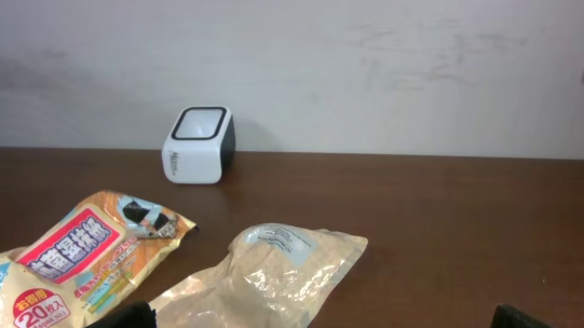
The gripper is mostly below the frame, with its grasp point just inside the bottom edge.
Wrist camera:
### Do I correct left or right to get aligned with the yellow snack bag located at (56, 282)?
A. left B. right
A

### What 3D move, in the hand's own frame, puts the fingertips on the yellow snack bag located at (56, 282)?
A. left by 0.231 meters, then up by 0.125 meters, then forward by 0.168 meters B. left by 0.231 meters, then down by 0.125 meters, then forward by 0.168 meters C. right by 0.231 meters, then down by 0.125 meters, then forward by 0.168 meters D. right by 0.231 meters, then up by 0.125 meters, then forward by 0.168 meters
B

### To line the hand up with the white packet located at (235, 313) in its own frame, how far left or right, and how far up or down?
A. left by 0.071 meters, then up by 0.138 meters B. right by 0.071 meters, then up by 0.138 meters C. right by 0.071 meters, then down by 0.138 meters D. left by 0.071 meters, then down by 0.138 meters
D

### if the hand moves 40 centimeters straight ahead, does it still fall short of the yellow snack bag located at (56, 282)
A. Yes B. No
B

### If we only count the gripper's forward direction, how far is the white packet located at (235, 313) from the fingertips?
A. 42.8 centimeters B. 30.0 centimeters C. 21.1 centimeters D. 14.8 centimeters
D

